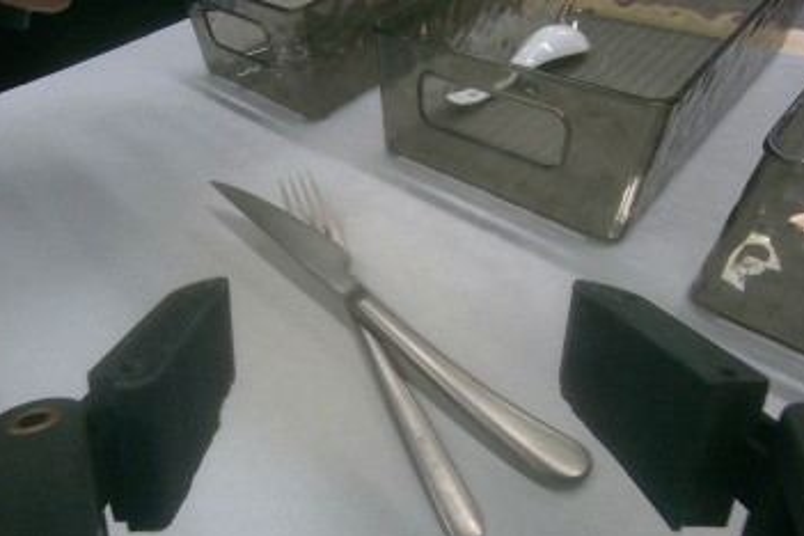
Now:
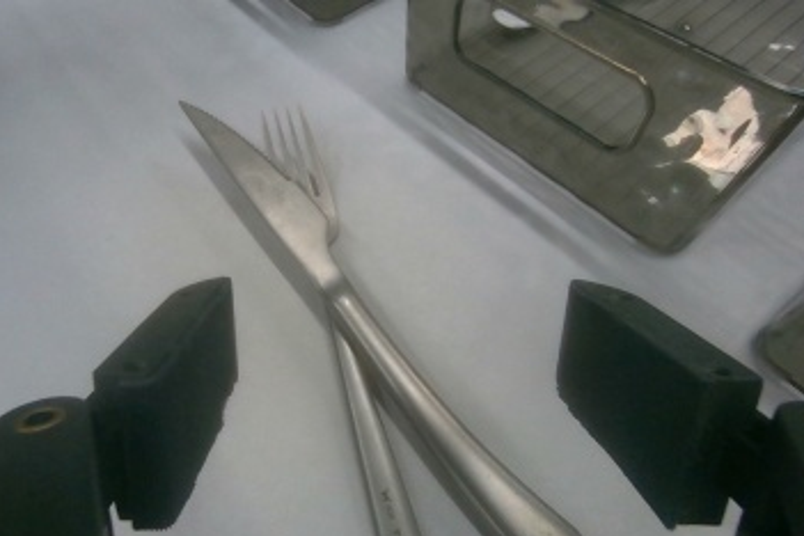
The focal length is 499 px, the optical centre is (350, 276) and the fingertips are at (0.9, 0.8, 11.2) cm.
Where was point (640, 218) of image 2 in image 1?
[585, 219]
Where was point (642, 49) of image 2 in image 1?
[555, 93]
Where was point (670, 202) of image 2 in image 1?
[604, 204]
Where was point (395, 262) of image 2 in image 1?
[399, 276]
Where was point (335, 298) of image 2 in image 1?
[357, 300]
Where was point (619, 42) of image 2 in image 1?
[539, 91]
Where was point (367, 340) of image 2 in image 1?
[388, 328]
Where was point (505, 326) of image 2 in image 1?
[496, 309]
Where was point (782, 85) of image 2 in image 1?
[648, 96]
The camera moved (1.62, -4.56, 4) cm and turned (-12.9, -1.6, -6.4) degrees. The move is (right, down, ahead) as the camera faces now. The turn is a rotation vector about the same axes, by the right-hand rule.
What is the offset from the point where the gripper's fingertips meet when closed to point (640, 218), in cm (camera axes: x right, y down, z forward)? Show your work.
Match in image 1: (585, 219)
Lens distortion: small
Without the rotation = (585, 219) rotated by (12.9, 1.6, 6.4) degrees = (626, 129)
Parallax in y = 129 - 218 = -89 px
Pixels from centre = 129 - 276 = -147 px
Depth = (focal length × move down - pixels from centre × move ahead) / parallax = (499 × (-4.56) - (-147) × 4) / (-89) = (-2275.44 - (-588)) / (-89) = -1687.44 / (-89) = 19.0 cm
Right of the camera = (x - centre x) × depth / focal length = (640 - 350) × 19.0 / 499 = 11.0 cm
Down from the camera = (y - centre y) × depth / focal length = (218 - 276) × 19.0 / 499 = -2.2 cm
Offset = (right, down, depth) - fingertips = (11.0, -2.2, 19.0) - (0.9, 0.8, 11.2) = (10.1, -3.0, 7.8) cm
Between the fingers? no
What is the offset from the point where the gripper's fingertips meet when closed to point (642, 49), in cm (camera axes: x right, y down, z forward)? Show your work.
Match in image 1: (555, 93)
Lens distortion: small
Without the rotation = (555, 93) rotated by (12.9, 1.6, 6.4) degrees = (625, -22)
Parallax in y = -22 - 49 = -71 px
Pixels from centre = -22 - 276 = -298 px
Depth = (focal length × move down - pixels from centre × move ahead) / parallax = (499 × (-4.56) - (-298) × 4) / (-71) = (-2275.44 - (-1192)) / (-71) = -1083.44 / (-71) = 15.3 cm
Right of the camera = (x - centre x) × depth / focal length = (642 - 350) × 15.3 / 499 = 9.0 cm
Down from the camera = (y - centre y) × depth / focal length = (49 - 276) × 15.3 / 499 = -7.0 cm
Offset = (right, down, depth) - fingertips = (9.0, -7.0, 15.3) - (0.9, 0.8, 11.2) = (8.1, -7.8, 4.1) cm
Between the fingers? no
